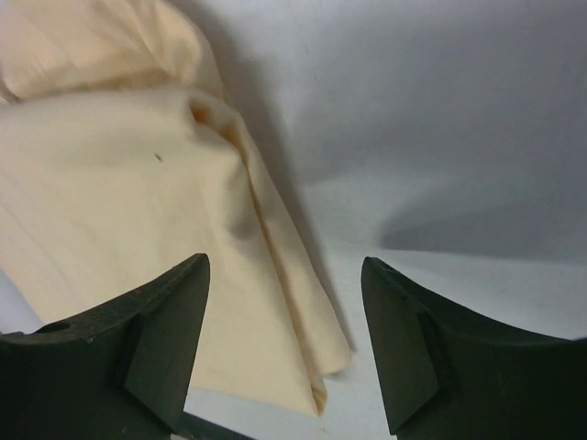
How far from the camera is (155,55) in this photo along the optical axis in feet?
0.45

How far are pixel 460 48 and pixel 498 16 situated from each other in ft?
0.04

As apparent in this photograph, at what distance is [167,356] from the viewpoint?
100mm

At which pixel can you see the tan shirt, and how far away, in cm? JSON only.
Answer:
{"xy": [110, 203], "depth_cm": 18.6}

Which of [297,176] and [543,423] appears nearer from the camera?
[543,423]

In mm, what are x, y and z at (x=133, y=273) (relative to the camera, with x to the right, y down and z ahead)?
(-97, 34, 219)

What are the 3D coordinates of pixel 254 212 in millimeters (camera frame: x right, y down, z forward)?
(-16, -3, 159)

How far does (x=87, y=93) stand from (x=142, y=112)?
3.7cm

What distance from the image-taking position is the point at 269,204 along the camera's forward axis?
0.16m

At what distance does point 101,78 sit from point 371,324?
15.1 centimetres

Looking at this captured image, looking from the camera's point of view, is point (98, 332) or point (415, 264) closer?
point (98, 332)

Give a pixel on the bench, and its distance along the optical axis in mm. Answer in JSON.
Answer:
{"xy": [477, 280], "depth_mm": 147}

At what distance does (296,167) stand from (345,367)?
5.32 inches

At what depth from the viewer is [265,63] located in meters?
0.12

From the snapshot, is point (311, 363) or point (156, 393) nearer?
point (156, 393)

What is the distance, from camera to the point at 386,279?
0.376ft

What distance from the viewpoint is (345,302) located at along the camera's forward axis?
191 mm

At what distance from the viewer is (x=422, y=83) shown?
109 millimetres

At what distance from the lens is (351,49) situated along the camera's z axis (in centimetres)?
11.1
